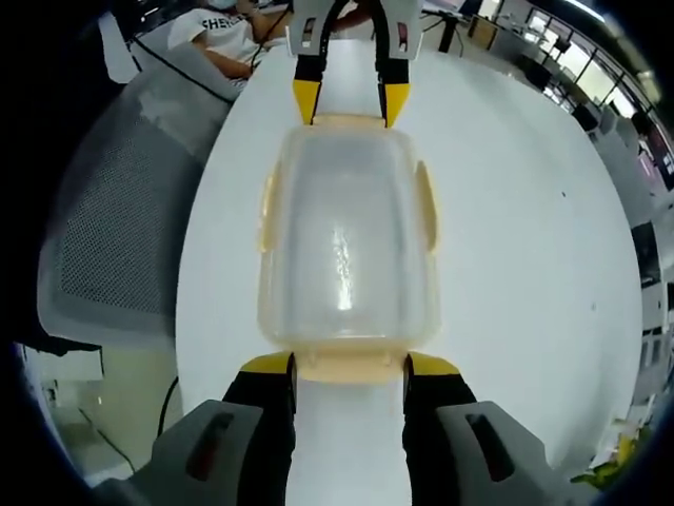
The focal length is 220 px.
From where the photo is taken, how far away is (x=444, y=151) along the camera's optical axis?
25.0cm

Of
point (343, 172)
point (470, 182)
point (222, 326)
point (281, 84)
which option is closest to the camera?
point (222, 326)

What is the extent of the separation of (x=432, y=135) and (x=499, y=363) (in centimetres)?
29.4

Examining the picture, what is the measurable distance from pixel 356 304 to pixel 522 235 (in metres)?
0.231

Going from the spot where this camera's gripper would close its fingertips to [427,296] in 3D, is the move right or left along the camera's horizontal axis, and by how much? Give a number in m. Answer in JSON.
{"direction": "right", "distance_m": 0.064}

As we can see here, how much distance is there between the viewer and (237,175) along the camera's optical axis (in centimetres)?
23.6

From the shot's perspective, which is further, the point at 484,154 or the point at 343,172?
the point at 484,154

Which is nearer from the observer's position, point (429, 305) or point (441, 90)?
point (429, 305)

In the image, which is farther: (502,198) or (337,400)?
(502,198)

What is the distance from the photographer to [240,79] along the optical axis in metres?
0.499

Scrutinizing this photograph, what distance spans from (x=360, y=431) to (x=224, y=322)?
0.542ft

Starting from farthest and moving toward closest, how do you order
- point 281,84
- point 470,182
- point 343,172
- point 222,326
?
point 281,84 → point 470,182 → point 343,172 → point 222,326

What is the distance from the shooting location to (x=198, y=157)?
26.2cm

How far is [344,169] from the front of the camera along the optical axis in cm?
21.6

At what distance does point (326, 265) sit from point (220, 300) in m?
0.115

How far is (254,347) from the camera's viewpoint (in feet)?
0.593

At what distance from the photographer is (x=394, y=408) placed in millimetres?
165

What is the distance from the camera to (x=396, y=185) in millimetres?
213

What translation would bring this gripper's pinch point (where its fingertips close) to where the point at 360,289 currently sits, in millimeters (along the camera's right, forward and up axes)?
(1, 47, 29)

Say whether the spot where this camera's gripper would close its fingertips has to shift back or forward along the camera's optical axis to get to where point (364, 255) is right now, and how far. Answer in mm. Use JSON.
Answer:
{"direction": "forward", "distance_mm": 58}

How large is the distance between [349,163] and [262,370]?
0.202m

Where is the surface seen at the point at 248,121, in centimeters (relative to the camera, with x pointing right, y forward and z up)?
(-14.6, 26.8, 20.1)

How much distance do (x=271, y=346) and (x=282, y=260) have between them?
0.256 feet

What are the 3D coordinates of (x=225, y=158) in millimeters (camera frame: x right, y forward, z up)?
(-158, 246, 129)

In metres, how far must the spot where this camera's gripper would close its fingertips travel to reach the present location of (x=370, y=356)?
0.018

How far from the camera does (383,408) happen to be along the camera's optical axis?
0.542 ft

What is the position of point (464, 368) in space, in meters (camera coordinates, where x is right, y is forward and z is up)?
(0.116, 0.175, -0.109)
